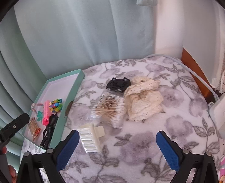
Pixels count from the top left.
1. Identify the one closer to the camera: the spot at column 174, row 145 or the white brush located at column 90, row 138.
The spot at column 174, row 145.
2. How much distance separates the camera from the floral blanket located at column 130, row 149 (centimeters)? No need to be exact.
Approx. 15 cm.
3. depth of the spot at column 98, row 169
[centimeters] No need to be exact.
Approx. 13 cm.
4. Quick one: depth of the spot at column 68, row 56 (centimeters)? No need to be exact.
Approx. 34 cm.
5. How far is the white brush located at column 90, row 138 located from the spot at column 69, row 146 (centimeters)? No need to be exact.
Approx. 8 cm.
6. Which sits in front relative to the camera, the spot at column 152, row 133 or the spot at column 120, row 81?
The spot at column 152, row 133.
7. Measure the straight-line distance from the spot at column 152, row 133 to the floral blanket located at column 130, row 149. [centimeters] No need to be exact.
Approx. 5 cm.
